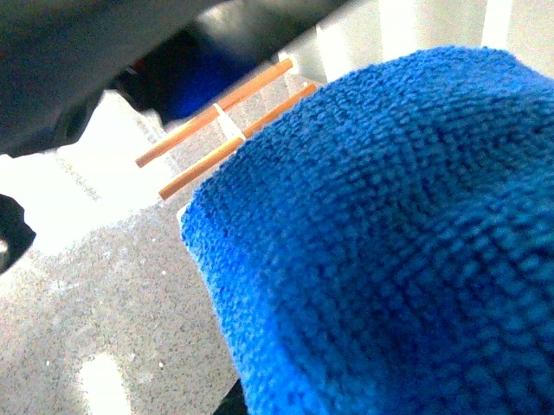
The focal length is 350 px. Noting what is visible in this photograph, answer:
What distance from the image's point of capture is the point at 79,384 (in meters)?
0.389

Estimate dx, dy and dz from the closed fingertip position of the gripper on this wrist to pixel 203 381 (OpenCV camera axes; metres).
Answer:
(-0.083, 0.151, 0.248)

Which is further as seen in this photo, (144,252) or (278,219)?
(144,252)

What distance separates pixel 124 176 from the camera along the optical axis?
0.657m

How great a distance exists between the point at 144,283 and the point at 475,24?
20.19 inches

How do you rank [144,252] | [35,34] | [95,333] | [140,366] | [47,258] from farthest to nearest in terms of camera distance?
[47,258], [144,252], [95,333], [140,366], [35,34]

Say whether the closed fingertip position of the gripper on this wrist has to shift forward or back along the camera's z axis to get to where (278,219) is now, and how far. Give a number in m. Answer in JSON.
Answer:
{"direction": "back", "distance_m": 0.034}

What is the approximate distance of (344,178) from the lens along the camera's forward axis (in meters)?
0.065

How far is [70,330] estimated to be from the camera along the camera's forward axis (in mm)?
444

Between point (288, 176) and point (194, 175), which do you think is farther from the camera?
point (194, 175)

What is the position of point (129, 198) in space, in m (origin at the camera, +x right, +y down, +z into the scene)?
(-0.260, -0.023, 0.603)

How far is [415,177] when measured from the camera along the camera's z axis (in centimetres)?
6.2

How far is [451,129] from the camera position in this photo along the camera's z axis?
0.065 metres

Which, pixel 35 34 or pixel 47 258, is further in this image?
pixel 47 258

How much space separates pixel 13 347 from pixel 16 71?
21.10 inches

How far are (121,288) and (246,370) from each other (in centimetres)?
45.7

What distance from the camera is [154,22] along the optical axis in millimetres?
70

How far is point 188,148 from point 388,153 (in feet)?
2.054

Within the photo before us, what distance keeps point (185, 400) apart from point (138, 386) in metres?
0.063

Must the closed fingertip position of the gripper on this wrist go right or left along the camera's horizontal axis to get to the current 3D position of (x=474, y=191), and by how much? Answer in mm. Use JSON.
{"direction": "right", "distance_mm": 25}

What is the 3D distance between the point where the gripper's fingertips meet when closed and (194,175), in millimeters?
319

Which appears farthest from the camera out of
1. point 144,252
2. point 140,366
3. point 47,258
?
point 47,258

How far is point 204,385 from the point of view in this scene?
0.345 meters

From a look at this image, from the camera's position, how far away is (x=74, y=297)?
48.2cm

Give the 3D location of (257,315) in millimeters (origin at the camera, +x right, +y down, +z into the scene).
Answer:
(-4, 19, 63)

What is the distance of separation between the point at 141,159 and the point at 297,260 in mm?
386

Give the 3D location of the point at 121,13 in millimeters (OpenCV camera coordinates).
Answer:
(-29, -37, 64)
